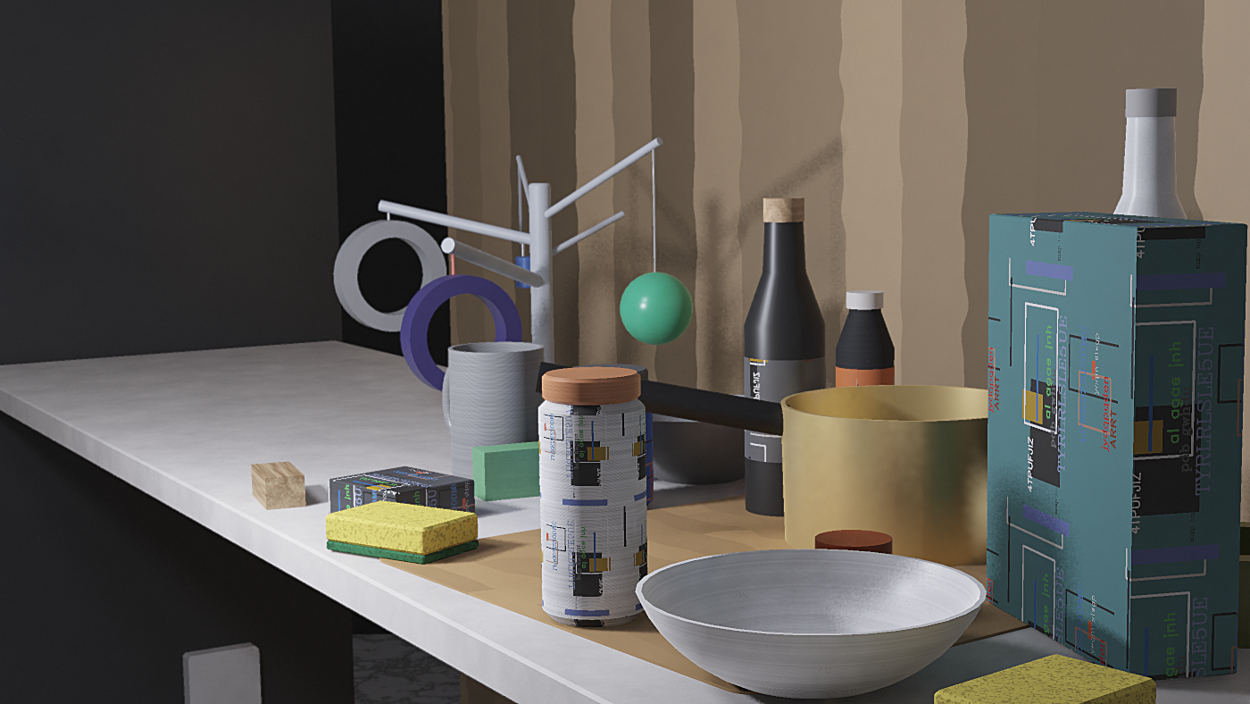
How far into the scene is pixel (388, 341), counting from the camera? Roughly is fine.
424 cm
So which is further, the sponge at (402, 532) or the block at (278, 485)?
the block
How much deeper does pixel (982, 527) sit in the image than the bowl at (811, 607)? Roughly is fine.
17 cm
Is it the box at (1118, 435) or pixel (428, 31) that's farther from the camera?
pixel (428, 31)
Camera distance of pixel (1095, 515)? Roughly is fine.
94 cm
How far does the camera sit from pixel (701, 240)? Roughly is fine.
207 cm
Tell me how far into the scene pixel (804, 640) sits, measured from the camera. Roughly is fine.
84 cm
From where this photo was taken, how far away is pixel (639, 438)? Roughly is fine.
103 cm
